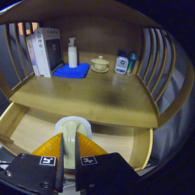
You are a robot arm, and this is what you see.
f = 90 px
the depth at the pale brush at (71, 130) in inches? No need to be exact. 5
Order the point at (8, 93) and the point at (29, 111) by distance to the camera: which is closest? point at (8, 93)
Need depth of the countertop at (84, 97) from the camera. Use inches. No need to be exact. 11
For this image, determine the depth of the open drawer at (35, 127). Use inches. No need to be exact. 10
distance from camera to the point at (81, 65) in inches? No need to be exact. 17
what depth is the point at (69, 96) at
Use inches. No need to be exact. 11
